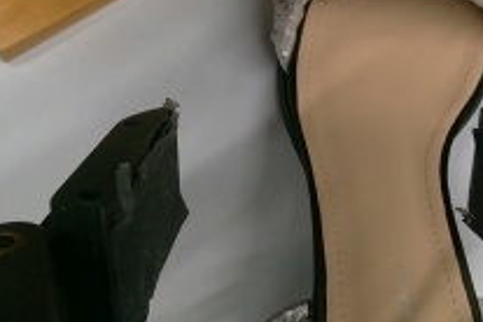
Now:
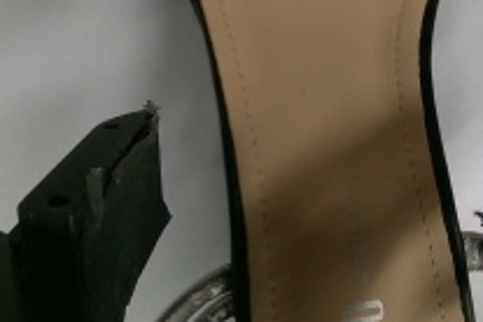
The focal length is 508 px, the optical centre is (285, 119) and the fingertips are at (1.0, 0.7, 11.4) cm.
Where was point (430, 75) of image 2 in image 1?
[452, 190]
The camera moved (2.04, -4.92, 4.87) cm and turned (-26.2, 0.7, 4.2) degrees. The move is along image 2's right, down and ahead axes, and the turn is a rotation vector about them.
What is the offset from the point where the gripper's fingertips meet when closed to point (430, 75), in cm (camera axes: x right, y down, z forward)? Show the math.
Same point in image 1: (452, 190)
Lens distortion: small
Corrected for the turn = (452, 190) rotated by (26.2, -0.7, -4.2) degrees = (449, -61)
Parallax in y = -61 - 75 = -136 px
Pixels from centre = -61 - 119 = -180 px
Depth = (focal length · move down - pixels from centre · move ahead) / parallax = (508 · (-4.92) - (-180) · 4.87) / (-136) = (-2499.36 - (-876.6)) / (-136) = -1622.76 / (-136) = 11.9 cm
Right of the camera = (x - centre x) · depth / focal length = (430 - 285) · 11.9 / 508 = 3.4 cm
Down from the camera = (y - centre y) · depth / focal length = (75 - 119) · 11.9 / 508 = -1.0 cm
Offset = (right, down, depth) - fingertips = (3.4, -1.0, 11.9) - (1.0, 0.7, 11.4) = (2.4, -1.7, 0.5) cm
Would the fingertips close on that exact spot? maybe
